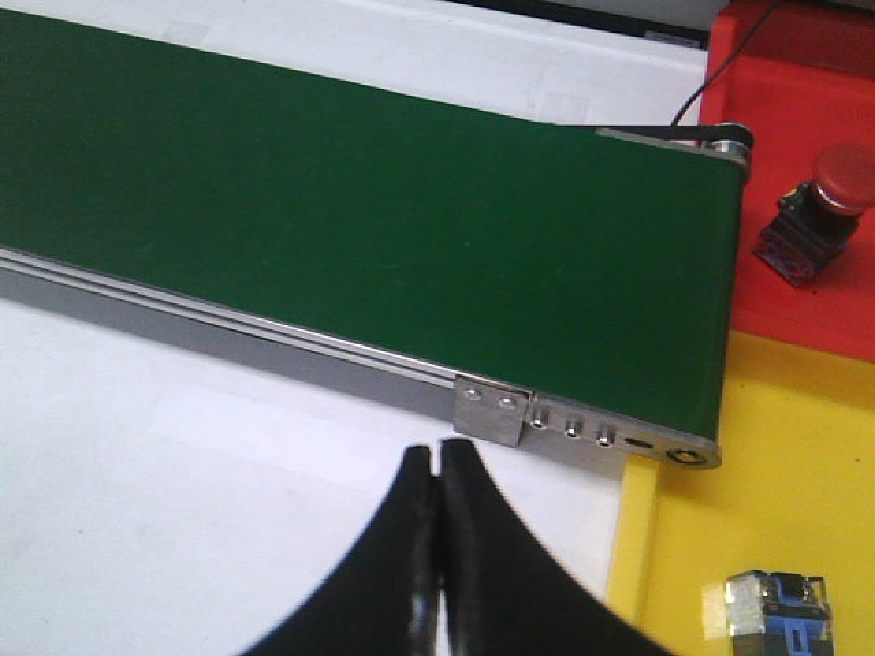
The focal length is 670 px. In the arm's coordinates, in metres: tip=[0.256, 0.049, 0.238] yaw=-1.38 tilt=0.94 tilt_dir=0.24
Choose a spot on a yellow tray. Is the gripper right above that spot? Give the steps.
Yellow tray: pixel (788, 504)
Spot straight below the gripper: (482, 651)
Error right in the image: about 0.151 m
Error up in the image: about 0.057 m
Image right, in the arm's axes = (cos(yaw), sin(yaw)) = (cos(-1.38), sin(-1.38)) = (0.190, -0.982)
Image up, in the arm's axes = (-sin(yaw), cos(yaw)) = (0.982, 0.190)
Move = error right * image right + error up * image up = 0.151 * (0.190, -0.982) + 0.057 * (0.982, 0.190) = (0.085, -0.137) m
Goal = tip + move = (0.256, 0.049) + (0.085, -0.137) = (0.341, -0.088) m
Distance to move = sqrt(0.085^2 + (-0.137)^2) = 0.161 m
Lined up (within 0.02 m)? 0.161 >= 0.02, so no
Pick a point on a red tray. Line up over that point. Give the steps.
Red tray: pixel (800, 85)
Spot straight below the gripper: (482, 651)
Error right in the image: about 0.232 m
Error up in the image: about 0.328 m
Image right, in the arm's axes = (cos(yaw), sin(yaw)) = (cos(-1.38), sin(-1.38)) = (0.190, -0.982)
Image up, in the arm's axes = (-sin(yaw), cos(yaw)) = (0.982, 0.190)
Move = error right * image right + error up * image up = 0.232 * (0.190, -0.982) + 0.328 * (0.982, 0.190) = (0.366, -0.166) m
Goal = tip + move = (0.256, 0.049) + (0.366, -0.166) = (0.622, -0.117) m
Distance to move = sqrt(0.366^2 + (-0.166)^2) = 0.402 m
Lined up before moving (within 0.02 m)? 0.402 >= 0.02, so no
